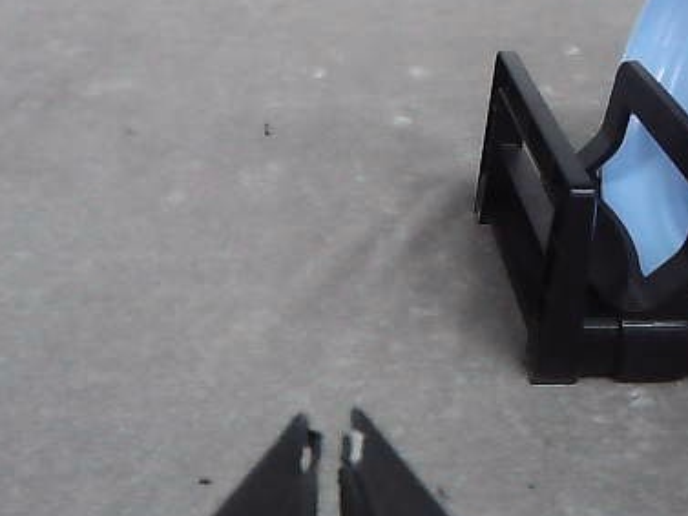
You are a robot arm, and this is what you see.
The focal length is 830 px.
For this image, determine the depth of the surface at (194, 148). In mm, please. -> about 449mm
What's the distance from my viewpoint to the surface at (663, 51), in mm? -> about 378mm
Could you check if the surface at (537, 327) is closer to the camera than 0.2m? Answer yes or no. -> no
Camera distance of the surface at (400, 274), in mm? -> about 354mm
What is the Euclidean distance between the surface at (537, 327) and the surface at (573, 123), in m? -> about 0.224m
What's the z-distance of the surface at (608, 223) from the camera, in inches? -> about 13.4in
